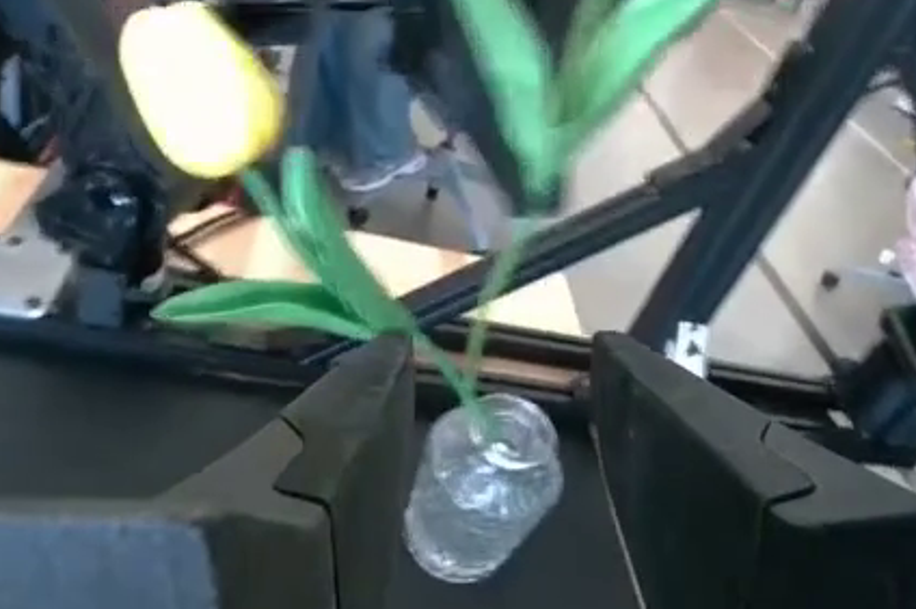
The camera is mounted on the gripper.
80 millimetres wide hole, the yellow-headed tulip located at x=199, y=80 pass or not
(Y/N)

Y

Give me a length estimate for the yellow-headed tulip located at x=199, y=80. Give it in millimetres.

50 millimetres

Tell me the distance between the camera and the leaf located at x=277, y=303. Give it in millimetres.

220 millimetres

